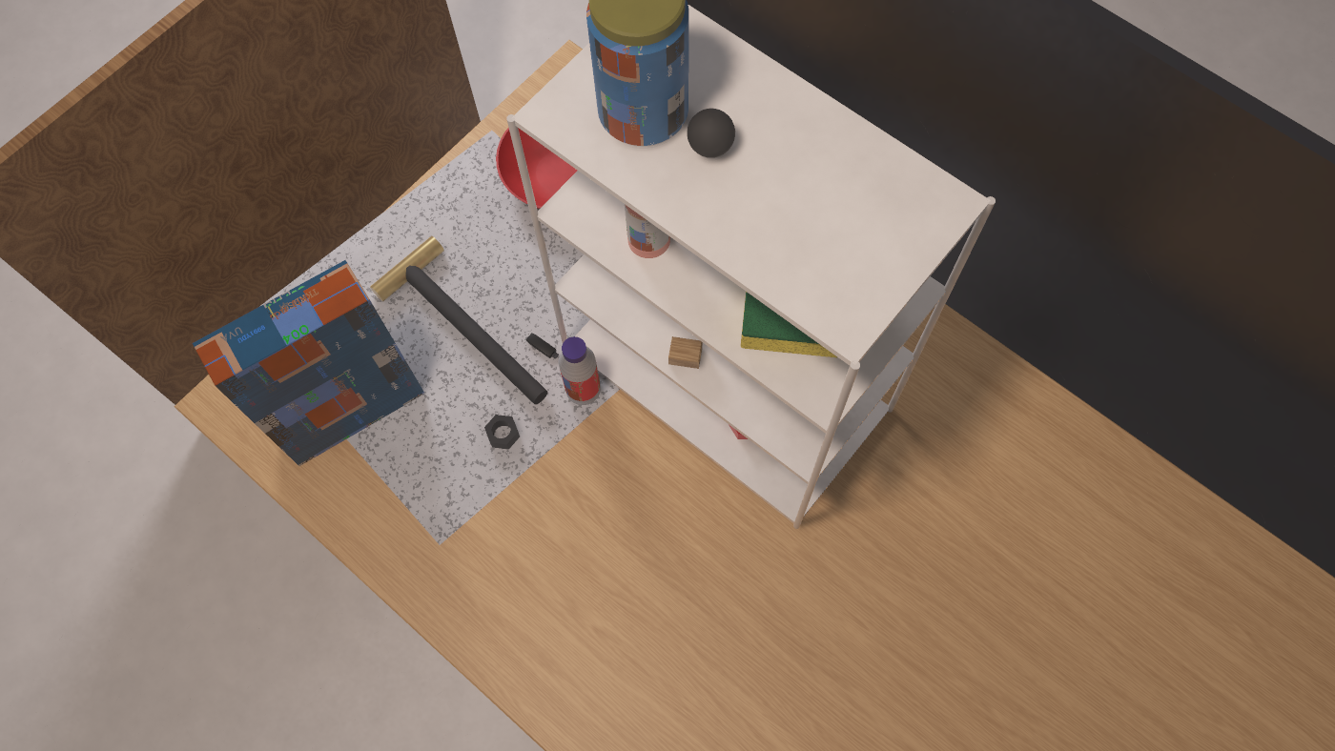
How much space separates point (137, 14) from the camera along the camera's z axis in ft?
8.487

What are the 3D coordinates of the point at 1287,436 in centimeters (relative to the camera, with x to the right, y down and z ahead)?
(79.6, 7.9, 144.0)

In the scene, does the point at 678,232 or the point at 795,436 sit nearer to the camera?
the point at 678,232

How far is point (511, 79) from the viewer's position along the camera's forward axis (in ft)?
8.215

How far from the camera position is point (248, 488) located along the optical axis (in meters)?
2.152

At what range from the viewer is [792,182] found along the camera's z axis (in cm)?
99.8

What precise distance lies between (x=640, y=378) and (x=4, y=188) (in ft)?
2.828

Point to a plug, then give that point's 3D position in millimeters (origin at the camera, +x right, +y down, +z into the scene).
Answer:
(542, 346), at (-168, -39, 1506)

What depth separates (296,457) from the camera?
4.690ft

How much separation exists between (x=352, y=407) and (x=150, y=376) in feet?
2.395

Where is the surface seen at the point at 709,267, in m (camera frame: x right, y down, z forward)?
(0.044, -0.112, 1.160)

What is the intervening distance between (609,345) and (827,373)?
458 mm

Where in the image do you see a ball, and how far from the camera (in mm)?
(710, 132), 972 mm

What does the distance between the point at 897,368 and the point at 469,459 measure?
1.831 ft

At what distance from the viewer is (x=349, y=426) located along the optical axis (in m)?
1.443

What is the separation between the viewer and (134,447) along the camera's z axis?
2187 mm

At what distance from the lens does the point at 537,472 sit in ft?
4.750

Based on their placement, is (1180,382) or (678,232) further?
(1180,382)

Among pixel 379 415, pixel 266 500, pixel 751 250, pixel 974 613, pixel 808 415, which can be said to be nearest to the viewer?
pixel 751 250
